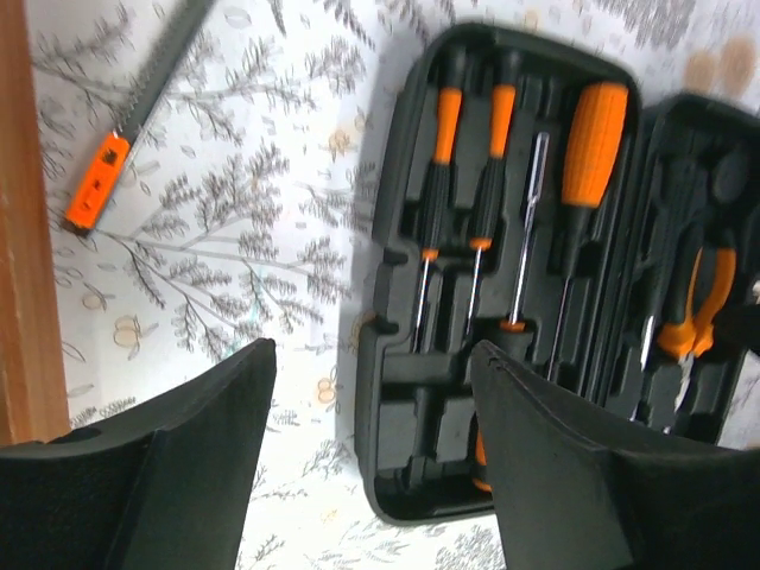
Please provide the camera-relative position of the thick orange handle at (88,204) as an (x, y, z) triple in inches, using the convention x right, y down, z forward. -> [-4.5, -1.3, 7.1]
